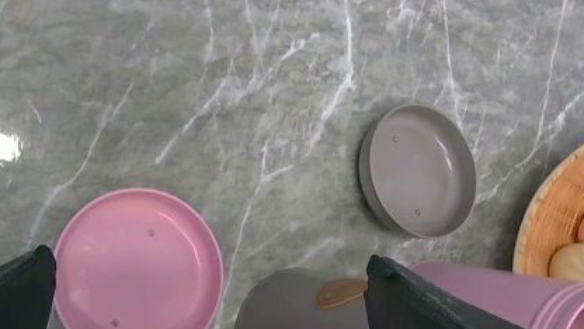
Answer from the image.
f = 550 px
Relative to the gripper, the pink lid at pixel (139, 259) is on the left.
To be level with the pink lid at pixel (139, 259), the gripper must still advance 12.3 centimeters.
